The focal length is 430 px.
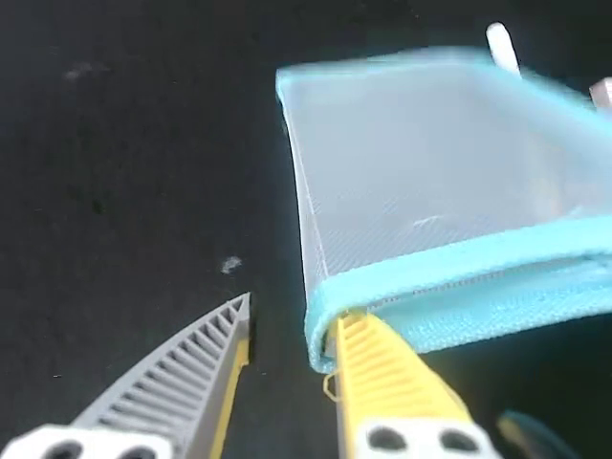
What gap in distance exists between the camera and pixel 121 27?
0.30 metres

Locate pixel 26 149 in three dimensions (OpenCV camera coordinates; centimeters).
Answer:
(-19.2, -5.3, 31.1)

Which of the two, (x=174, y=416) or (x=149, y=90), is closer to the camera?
(x=174, y=416)

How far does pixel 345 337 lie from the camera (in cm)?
10.5

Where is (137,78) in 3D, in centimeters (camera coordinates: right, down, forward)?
(-11.0, -10.0, 30.3)

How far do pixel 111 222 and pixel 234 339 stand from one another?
228 millimetres

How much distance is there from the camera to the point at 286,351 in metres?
0.28

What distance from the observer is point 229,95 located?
0.970 ft

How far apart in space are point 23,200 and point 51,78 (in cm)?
8.8

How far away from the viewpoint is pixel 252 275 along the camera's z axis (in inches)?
11.42

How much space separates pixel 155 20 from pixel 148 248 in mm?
157

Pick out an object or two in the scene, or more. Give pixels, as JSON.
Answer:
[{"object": "pouch", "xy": [430, 181]}]

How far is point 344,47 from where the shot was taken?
0.29 meters

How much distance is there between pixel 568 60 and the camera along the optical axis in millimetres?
271

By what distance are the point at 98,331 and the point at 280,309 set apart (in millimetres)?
128

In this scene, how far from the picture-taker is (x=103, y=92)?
1.004ft

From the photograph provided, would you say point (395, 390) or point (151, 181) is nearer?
point (395, 390)

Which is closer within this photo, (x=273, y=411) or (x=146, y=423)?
(x=146, y=423)
